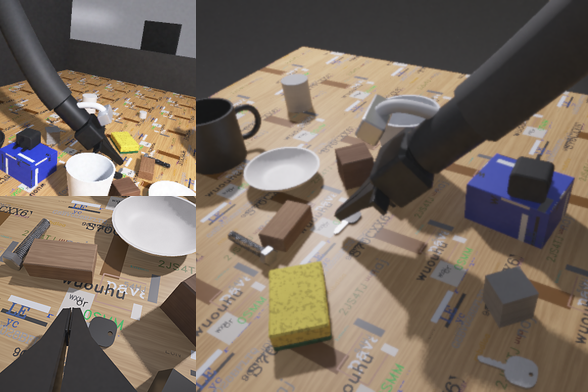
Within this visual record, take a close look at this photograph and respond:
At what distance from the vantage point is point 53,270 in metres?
0.147

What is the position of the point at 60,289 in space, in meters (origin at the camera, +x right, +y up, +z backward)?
(-0.038, 0.005, -0.155)

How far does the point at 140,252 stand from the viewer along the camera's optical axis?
18.1 cm

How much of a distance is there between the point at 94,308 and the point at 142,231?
114 mm

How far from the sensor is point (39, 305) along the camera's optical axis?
146 mm

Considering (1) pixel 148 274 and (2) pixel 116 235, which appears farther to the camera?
(2) pixel 116 235

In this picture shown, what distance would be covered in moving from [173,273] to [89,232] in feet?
0.351

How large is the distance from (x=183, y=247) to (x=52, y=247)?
13.7 centimetres

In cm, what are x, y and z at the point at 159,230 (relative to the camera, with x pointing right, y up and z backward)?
(7.3, 7.6, -19.4)

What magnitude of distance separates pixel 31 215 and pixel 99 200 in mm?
98

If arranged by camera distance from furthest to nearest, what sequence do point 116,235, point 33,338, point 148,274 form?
1. point 116,235
2. point 148,274
3. point 33,338

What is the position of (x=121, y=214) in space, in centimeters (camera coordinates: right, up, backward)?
(2.8, 9.5, -19.2)

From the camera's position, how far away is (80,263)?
144mm

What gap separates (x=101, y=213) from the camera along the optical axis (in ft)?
0.703

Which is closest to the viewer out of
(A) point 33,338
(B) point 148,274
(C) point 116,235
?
(A) point 33,338

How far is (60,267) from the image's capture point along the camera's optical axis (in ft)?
0.465

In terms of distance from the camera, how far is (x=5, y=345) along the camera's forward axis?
12.7 cm

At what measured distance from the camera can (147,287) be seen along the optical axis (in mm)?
159

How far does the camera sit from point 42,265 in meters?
0.143

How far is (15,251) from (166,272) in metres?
0.157

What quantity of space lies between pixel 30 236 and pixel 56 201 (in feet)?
0.299
